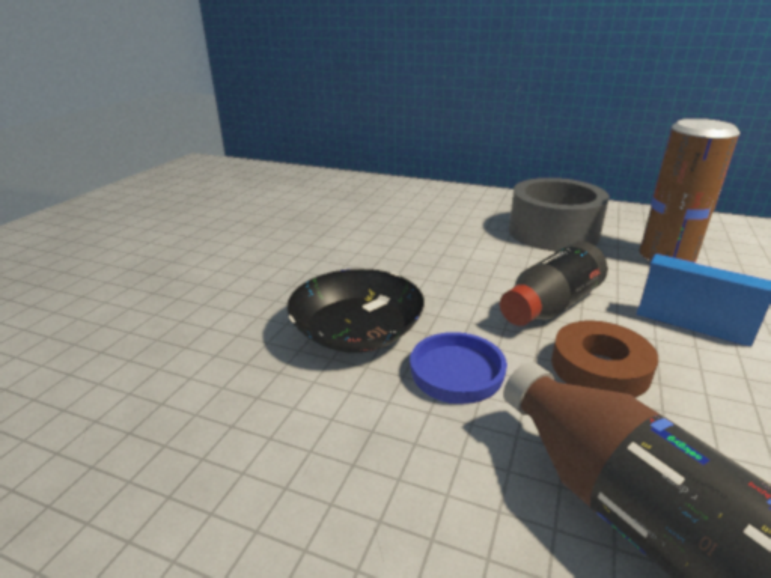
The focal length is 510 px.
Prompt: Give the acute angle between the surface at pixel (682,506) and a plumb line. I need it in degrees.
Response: 44

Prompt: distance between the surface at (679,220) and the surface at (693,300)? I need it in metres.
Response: 0.11

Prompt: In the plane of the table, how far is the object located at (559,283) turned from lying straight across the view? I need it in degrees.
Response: 43

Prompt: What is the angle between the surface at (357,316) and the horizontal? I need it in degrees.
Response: 0

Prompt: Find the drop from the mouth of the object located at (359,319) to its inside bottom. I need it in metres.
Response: 0.02

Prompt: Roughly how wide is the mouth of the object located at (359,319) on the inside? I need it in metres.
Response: 0.11

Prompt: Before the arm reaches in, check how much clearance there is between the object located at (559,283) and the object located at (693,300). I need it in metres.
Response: 0.03

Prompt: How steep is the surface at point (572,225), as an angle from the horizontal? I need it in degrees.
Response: 90

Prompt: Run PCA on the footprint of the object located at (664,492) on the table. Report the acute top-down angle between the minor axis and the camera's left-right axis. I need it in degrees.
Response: 33

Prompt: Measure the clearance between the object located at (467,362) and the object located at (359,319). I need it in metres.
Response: 0.01

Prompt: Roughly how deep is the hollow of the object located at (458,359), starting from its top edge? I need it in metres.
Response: 0.01

